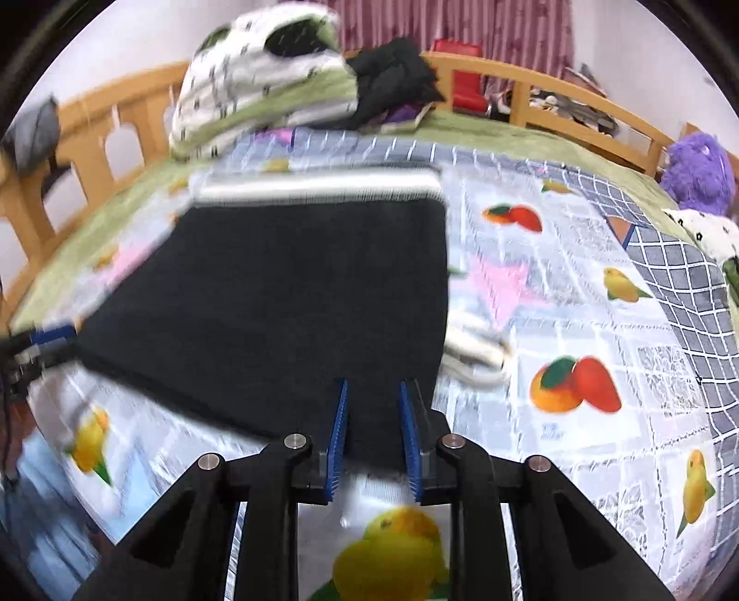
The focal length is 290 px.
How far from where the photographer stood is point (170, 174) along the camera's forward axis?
0.571 m

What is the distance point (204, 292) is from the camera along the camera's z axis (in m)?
0.183

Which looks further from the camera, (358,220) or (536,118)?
(536,118)

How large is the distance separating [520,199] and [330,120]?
47.8cm

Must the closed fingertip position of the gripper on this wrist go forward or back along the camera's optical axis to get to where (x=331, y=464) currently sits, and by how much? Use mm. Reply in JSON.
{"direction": "back", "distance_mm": 58}

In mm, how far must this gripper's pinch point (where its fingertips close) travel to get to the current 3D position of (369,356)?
25

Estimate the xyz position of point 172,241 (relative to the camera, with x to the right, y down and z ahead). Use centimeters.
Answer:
(-21.2, -7.8, 23.7)

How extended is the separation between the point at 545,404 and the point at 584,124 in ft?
7.050

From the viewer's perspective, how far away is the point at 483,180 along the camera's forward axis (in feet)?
1.245

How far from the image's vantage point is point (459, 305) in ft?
0.722

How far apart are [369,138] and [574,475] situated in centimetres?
65.9

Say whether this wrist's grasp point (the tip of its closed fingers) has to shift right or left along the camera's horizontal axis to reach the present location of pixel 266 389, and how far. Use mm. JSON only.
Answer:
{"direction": "left", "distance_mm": 59}

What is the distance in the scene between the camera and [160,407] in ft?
0.508

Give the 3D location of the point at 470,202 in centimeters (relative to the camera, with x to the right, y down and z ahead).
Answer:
(12.5, -14.8, 33.8)

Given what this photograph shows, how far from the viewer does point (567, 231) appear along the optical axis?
11.84 inches

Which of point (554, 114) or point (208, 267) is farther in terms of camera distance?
point (554, 114)

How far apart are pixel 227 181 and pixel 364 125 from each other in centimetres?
44.5

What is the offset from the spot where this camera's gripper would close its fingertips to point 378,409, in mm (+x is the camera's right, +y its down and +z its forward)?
(0, 9, 3)

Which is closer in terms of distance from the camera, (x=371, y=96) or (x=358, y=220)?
(x=358, y=220)

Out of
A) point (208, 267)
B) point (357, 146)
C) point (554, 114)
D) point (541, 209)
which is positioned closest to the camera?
point (208, 267)

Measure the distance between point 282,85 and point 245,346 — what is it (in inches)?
26.77

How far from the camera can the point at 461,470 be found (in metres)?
0.066

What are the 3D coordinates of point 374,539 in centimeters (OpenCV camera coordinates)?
(0.0, 11.2, 11.1)

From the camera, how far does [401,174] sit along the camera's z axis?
0.743ft

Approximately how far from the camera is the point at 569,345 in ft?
0.614

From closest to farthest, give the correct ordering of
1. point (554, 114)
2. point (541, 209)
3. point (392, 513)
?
point (392, 513)
point (541, 209)
point (554, 114)

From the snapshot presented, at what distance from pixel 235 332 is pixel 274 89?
678 mm
